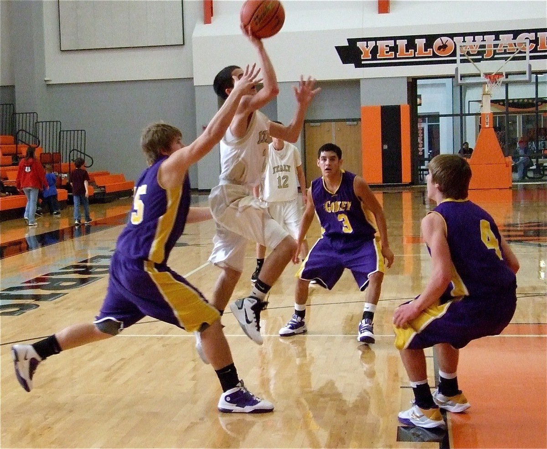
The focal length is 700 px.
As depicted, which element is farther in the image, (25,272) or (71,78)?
(71,78)

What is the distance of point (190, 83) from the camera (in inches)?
861

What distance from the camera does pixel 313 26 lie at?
2072 cm

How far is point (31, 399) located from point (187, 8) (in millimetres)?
19319

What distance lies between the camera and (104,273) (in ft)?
26.2

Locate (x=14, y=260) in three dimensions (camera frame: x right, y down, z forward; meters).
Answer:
(-3.33, 0.47, 9.03)

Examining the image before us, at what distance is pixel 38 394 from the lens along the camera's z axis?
3.84 metres

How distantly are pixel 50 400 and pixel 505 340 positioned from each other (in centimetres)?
283

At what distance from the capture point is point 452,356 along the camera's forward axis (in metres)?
3.39

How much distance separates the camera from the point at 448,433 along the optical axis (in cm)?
316

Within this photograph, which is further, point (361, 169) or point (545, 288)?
point (361, 169)

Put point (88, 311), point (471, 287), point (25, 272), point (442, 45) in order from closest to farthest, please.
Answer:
point (471, 287), point (88, 311), point (25, 272), point (442, 45)

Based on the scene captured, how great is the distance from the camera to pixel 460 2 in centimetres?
2033

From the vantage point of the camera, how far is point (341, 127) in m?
21.9

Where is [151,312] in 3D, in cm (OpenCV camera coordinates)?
(-58, 42, 334)

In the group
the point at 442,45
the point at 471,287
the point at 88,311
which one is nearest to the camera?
the point at 471,287

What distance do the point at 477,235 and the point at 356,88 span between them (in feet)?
62.5

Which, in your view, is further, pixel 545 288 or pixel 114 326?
pixel 545 288

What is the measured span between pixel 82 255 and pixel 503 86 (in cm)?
1674

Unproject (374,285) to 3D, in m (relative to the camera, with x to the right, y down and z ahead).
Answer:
(0.71, 0.43, 4.96)

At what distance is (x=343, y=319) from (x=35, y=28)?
1932 cm

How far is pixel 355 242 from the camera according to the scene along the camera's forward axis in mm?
5090

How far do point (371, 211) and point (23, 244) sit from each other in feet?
23.5
